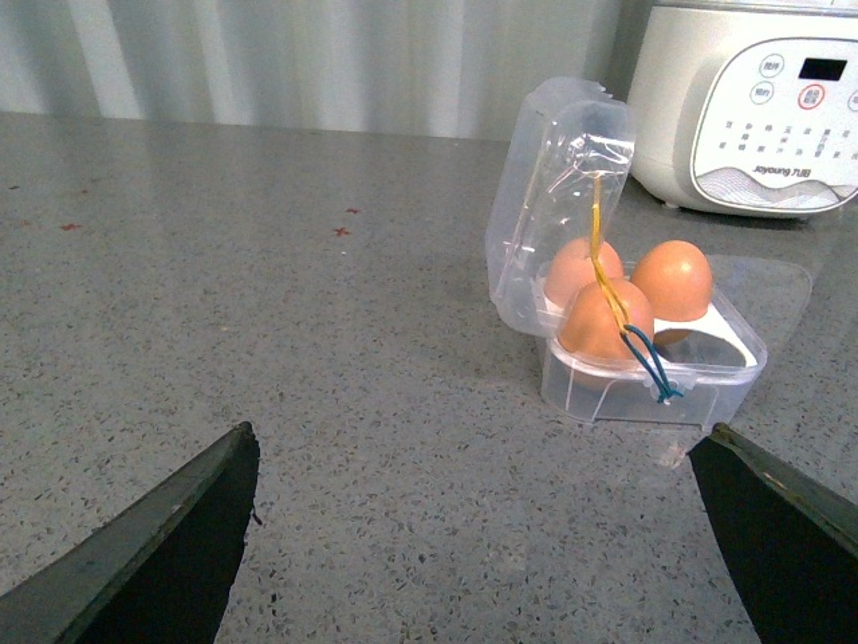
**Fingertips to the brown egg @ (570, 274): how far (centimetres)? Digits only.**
17.9

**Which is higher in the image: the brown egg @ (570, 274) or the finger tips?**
the brown egg @ (570, 274)

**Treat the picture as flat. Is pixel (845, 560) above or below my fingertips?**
below

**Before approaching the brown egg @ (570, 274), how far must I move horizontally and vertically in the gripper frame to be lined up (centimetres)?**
right 6.1, down 3.8

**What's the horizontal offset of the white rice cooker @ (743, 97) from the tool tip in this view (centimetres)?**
right 24.0

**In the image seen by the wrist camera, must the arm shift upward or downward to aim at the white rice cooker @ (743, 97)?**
up

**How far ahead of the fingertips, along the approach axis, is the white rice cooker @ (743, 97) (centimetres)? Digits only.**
37.4

